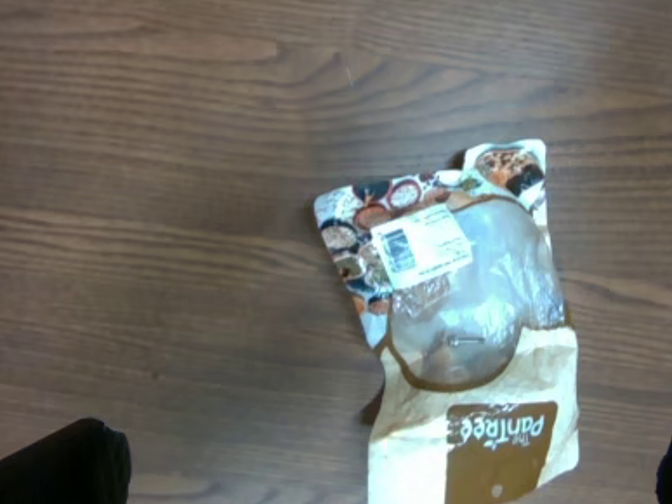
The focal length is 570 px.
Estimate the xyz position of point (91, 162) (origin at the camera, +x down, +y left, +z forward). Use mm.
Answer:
(-56, 153, 371)

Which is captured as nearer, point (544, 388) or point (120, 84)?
point (544, 388)

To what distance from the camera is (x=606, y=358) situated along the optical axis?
361 millimetres

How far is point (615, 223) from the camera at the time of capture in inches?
14.00

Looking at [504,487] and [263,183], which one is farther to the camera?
[263,183]

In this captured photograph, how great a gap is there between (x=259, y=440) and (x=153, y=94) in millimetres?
232

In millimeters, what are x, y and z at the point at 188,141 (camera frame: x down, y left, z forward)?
(-70, 92, 367)

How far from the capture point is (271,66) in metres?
0.362

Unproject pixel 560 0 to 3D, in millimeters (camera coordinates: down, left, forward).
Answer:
(-162, -145, 351)

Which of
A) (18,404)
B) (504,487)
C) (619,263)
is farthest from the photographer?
(18,404)

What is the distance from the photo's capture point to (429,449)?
316mm

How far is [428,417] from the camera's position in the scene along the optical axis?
1.049 ft

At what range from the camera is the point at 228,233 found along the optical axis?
1.211ft

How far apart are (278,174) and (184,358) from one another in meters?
0.133

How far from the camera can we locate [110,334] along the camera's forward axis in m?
0.377

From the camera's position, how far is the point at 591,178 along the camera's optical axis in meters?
0.355

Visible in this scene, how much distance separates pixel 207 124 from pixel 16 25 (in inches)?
5.20

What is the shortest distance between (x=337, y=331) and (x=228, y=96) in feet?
0.540

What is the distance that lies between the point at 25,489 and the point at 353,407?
30.7 centimetres

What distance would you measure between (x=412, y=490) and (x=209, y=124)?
0.254 metres

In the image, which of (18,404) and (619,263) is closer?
(619,263)

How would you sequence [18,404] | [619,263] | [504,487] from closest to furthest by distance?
[504,487] → [619,263] → [18,404]

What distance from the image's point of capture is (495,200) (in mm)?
334
